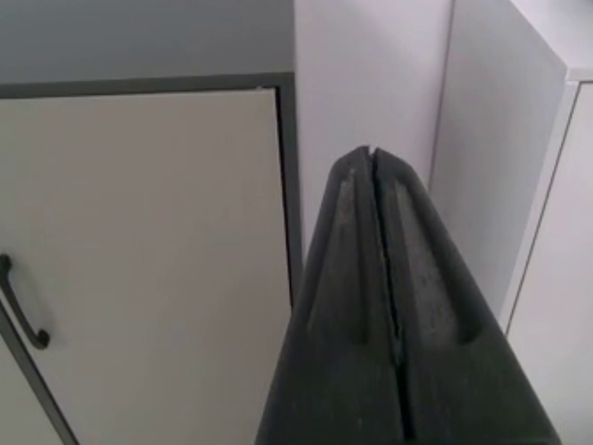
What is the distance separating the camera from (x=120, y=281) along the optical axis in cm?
43.7

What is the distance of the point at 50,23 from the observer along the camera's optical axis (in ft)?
1.303

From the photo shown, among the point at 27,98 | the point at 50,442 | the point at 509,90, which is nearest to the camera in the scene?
the point at 27,98

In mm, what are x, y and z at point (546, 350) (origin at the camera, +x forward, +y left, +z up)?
(497, -218, -112)

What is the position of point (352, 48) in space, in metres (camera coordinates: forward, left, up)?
(0.584, -0.058, 0.180)

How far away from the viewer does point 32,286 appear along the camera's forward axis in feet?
1.441

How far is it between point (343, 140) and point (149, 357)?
32.0 cm

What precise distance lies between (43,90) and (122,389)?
11.59 inches

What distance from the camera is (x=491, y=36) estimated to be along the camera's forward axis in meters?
0.444

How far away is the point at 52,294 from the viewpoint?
0.444 meters

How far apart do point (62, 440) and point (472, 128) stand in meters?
0.490

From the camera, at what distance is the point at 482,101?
478 millimetres

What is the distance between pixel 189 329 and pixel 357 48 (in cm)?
32.4

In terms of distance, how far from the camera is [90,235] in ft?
1.331

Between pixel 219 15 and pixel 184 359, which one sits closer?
pixel 219 15

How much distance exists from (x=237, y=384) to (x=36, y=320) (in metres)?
0.176

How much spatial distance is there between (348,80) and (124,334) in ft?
1.108

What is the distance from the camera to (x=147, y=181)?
0.375 metres

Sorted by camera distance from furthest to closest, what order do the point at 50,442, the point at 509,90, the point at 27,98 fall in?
the point at 50,442, the point at 509,90, the point at 27,98

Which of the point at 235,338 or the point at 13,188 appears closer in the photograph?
the point at 13,188

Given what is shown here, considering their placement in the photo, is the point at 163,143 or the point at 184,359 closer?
the point at 163,143

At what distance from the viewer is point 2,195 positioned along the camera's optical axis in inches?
15.03

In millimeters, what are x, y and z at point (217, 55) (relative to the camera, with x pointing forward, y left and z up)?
(349, 47, 102)
